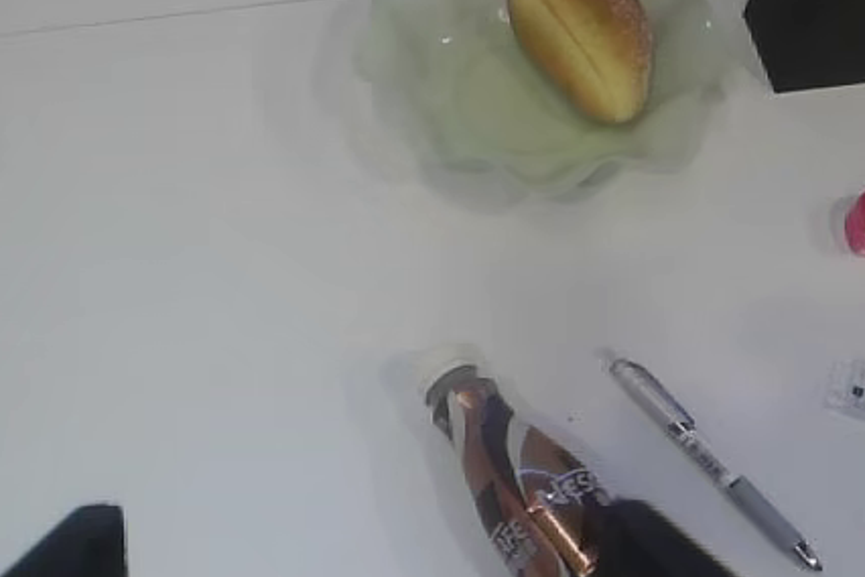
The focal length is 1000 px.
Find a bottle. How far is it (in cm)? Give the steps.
Position in the image: (535, 494)
Edge pixels: (482, 522), (575, 460)
Span in the image = sqrt((575 - 482)^2 + (522 - 460)^2) = 112 px
Real span: about 5.2 cm
Depth = focal length * real span / span in the image = 1000 * 5.2 / 112 = 46.4 cm
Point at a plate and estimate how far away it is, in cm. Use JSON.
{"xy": [445, 68], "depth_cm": 64.6}
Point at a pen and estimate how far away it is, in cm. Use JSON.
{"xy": [638, 382], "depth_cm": 53.0}
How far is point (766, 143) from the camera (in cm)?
61.0
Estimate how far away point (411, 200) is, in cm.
60.5
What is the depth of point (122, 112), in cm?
65.4
